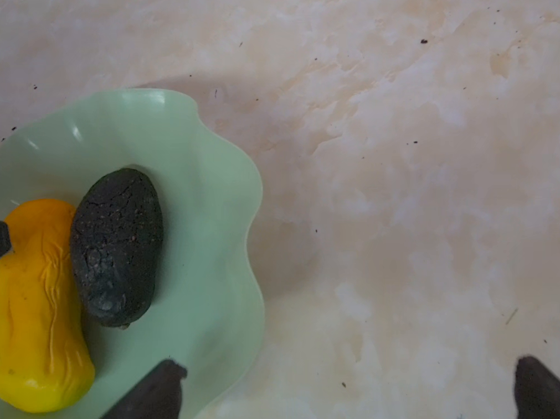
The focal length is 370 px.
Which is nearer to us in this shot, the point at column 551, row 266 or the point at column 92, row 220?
the point at column 551, row 266
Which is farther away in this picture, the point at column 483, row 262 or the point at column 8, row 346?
the point at column 8, row 346
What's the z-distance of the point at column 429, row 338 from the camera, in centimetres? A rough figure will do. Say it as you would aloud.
twenty-one centimetres
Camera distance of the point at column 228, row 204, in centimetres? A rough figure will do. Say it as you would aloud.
twenty-four centimetres
